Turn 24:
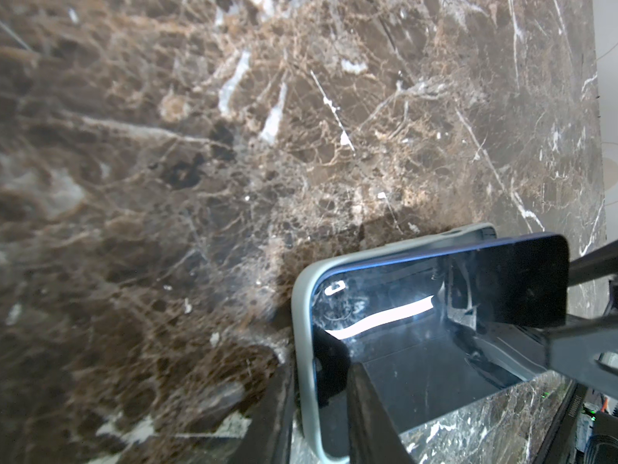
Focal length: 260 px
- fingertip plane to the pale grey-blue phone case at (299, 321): 0.6 cm
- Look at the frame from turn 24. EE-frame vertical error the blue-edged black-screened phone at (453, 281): 1.6 cm up
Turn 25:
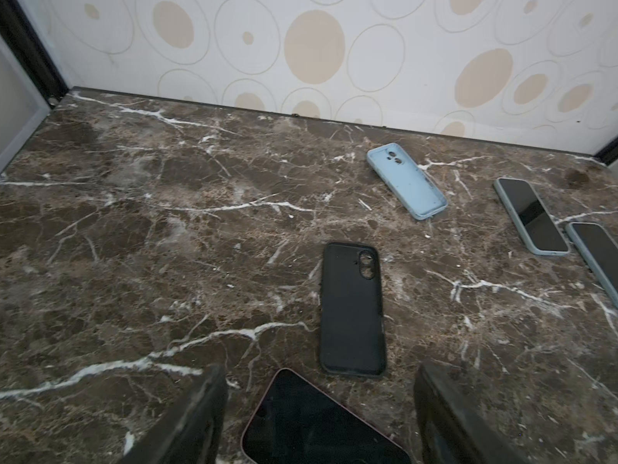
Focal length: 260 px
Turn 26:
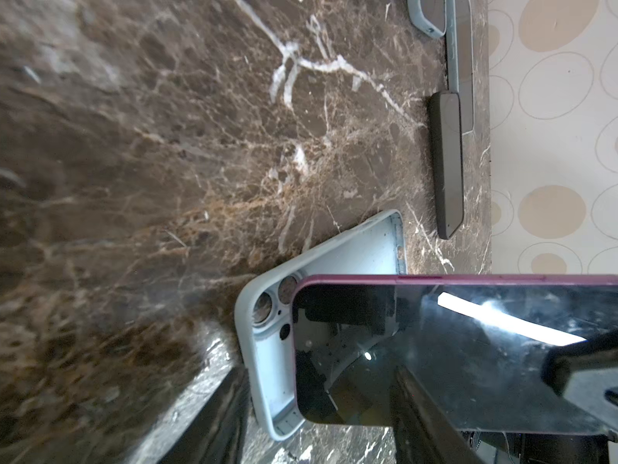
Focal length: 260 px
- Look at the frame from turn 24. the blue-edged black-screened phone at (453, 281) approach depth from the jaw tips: 3.5 cm
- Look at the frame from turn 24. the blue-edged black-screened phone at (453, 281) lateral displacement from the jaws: 6.3 cm to the right
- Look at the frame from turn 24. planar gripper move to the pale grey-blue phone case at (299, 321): 0.6 cm to the left, 2.2 cm up
